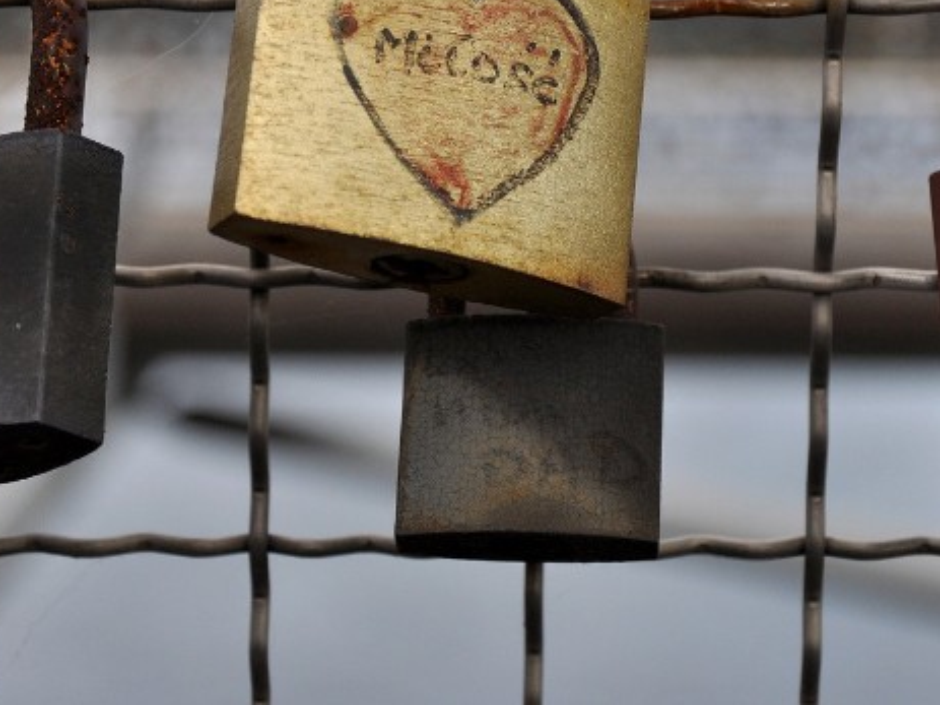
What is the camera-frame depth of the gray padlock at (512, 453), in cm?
39.2
